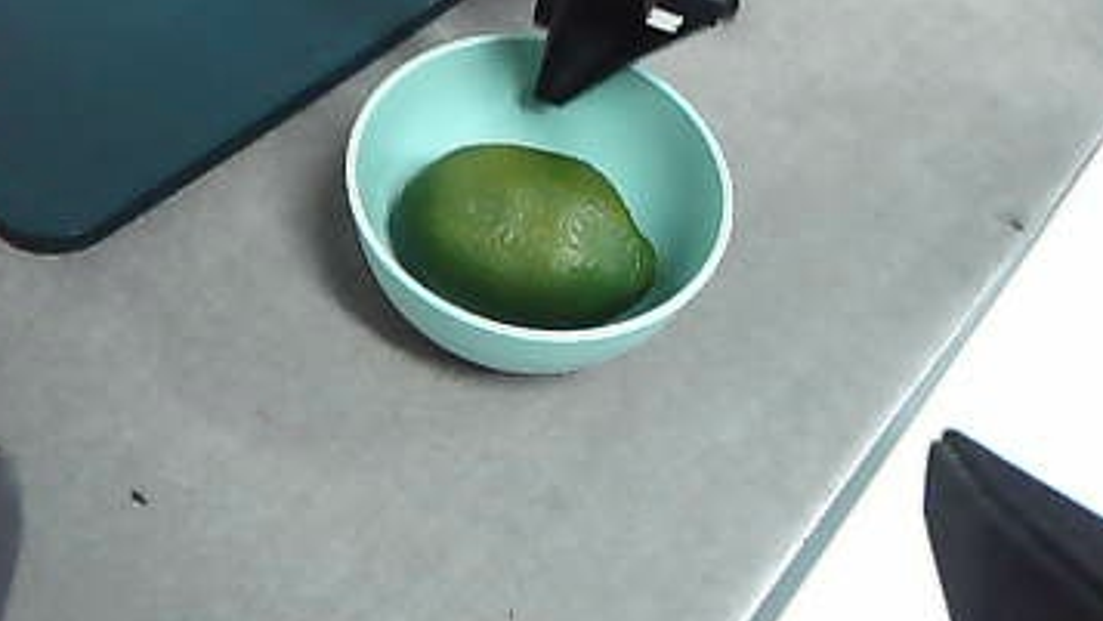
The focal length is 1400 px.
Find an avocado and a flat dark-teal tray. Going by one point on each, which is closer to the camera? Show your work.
Avocado: at (523, 236), depth ≈ 43.3 cm
Flat dark-teal tray: at (88, 16), depth ≈ 52.4 cm
Comparison: 43.3 < 52.4
Closer: avocado
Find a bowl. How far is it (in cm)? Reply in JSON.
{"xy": [678, 279], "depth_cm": 44.0}
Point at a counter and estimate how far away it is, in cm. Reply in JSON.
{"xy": [242, 607], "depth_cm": 39.3}
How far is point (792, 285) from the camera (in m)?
0.487
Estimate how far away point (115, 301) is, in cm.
45.2
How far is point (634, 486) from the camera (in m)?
0.431
